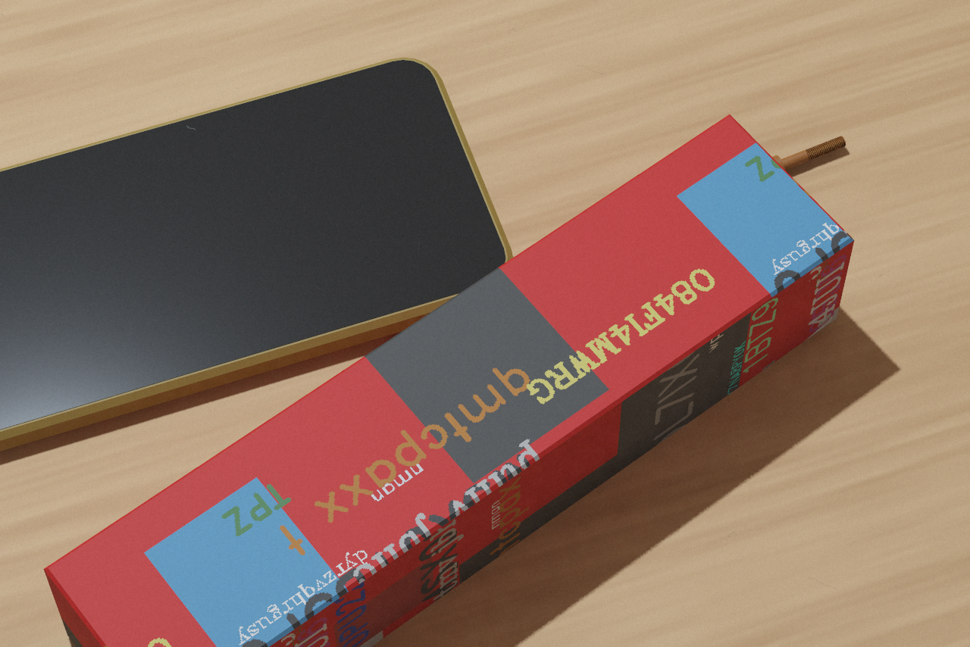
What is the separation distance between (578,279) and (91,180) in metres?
0.132

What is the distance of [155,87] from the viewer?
2.224 feet

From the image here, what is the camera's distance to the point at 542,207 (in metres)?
0.659

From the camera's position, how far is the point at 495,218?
0.649m

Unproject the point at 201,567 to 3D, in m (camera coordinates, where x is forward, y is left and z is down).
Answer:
(0.568, 0.061, 0.053)

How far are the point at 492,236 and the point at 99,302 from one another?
9.7cm

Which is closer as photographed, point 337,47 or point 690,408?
point 690,408

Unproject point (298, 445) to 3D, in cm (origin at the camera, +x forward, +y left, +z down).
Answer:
(58.3, 4.1, 2.7)

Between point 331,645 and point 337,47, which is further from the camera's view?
point 337,47

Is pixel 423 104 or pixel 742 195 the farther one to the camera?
pixel 423 104

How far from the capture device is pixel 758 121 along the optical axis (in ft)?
2.204

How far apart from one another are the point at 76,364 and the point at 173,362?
23mm

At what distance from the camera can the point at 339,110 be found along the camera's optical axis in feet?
2.179

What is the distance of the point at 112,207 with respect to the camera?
0.650 metres

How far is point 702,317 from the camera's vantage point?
599mm

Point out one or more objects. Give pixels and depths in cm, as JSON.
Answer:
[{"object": "box", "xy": [474, 417], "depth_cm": 58.6}]

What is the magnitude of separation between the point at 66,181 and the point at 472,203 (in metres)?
0.102

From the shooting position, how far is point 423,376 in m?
0.592
